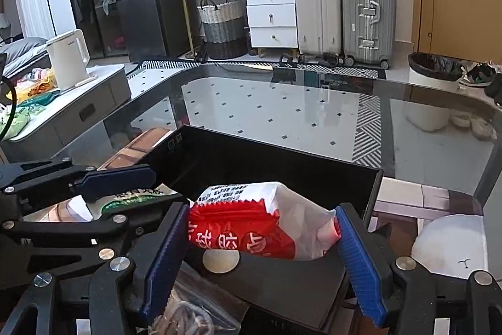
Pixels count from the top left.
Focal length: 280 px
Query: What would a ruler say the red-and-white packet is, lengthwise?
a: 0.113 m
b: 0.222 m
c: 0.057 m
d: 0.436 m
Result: c: 0.057 m
